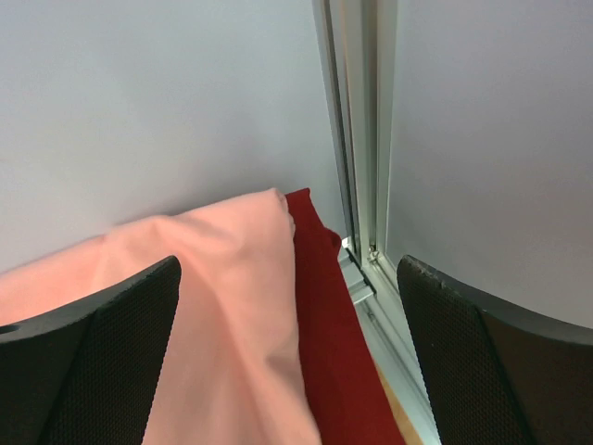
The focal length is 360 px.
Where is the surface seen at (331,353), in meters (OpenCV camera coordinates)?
(0.026, 0.089, 0.241)

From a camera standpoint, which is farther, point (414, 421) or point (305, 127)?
point (414, 421)

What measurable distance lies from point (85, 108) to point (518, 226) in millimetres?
197

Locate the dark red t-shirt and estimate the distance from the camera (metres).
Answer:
(329,324), 0.241 metres

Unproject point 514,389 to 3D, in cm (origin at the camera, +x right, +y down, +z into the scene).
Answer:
(4.6, 3.5, 7.4)

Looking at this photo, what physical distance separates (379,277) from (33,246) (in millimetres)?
280

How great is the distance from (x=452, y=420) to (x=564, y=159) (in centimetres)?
9.1

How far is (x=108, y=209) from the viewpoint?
0.206 m

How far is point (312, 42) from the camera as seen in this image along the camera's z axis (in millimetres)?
179

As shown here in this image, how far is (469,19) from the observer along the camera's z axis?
121mm

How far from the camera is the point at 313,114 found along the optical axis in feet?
0.715

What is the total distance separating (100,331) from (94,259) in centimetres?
14.7

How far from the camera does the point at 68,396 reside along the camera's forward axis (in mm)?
75

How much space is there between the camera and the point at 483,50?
123 mm

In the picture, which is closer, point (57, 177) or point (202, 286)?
point (57, 177)

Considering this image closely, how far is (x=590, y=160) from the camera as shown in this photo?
109mm

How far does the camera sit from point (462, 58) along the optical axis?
0.133 metres

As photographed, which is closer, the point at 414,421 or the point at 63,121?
the point at 63,121

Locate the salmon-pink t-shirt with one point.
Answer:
(213, 306)
